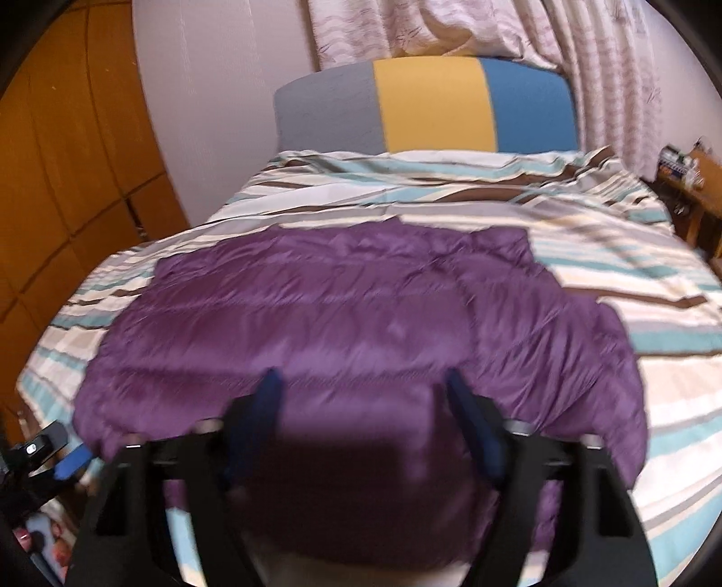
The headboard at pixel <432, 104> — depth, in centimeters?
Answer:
I'd say 73.2 centimeters.
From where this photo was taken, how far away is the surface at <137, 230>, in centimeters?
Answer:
It's roughly 112.3 centimeters from the lens.
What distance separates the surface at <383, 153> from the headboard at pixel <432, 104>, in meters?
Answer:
Estimated: 0.252 meters.
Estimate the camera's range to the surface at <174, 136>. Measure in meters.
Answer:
The camera is 1.138 meters from the surface at <174, 136>.
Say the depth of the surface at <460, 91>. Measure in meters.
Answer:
0.692 meters from the camera.
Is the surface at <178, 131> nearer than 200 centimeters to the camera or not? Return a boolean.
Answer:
True
